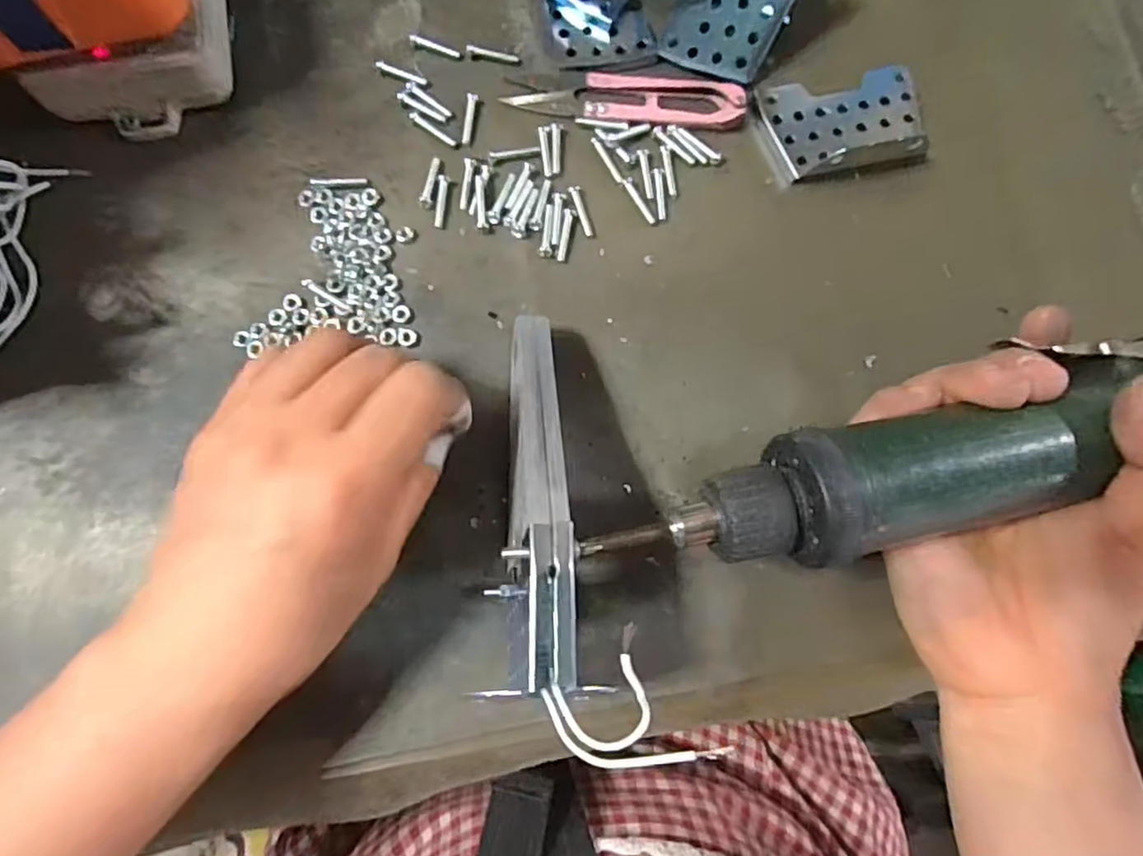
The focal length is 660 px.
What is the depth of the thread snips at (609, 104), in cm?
28.3
